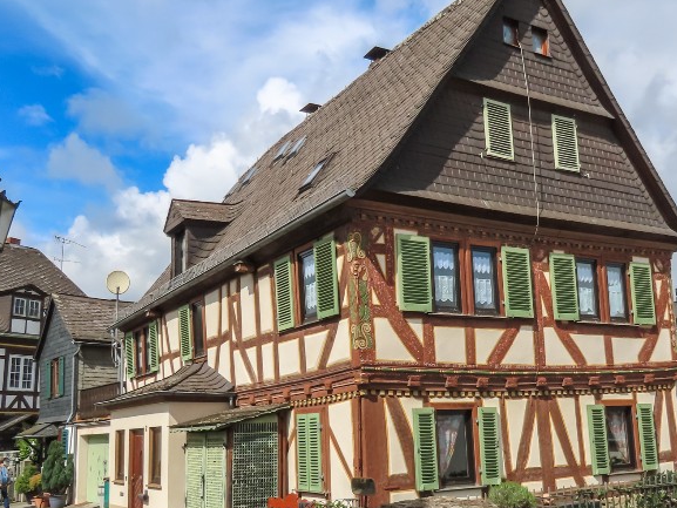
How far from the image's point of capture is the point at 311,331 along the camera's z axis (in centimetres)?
1448

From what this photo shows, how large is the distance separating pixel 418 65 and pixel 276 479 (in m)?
9.01

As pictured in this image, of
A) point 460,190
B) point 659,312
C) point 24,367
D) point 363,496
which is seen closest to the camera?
point 363,496

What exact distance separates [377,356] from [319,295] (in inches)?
59.9

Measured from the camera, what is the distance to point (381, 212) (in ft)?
45.4

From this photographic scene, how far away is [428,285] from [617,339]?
205 inches

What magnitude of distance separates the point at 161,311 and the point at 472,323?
9999 mm

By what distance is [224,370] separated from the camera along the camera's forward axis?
1741 cm

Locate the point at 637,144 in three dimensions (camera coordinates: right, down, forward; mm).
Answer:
(6720, -2451, 18197)

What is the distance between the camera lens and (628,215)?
17.7m

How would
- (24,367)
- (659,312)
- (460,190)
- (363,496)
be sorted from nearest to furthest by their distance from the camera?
(363,496), (460,190), (659,312), (24,367)

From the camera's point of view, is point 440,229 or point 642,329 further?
point 642,329

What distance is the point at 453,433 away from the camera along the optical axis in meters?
14.2

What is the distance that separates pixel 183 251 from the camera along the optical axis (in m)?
20.5

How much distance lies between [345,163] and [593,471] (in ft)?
25.2

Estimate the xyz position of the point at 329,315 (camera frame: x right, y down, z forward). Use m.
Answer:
(-0.16, 1.06, 13.73)

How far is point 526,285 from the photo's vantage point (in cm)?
1543

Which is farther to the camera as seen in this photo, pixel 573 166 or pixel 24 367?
pixel 24 367

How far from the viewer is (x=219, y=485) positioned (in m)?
14.3

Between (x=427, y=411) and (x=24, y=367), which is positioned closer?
(x=427, y=411)

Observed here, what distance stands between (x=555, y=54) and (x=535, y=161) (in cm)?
284

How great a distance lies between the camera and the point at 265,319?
15919mm

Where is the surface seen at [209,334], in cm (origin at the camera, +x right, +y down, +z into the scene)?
(-300, 188, 1837)
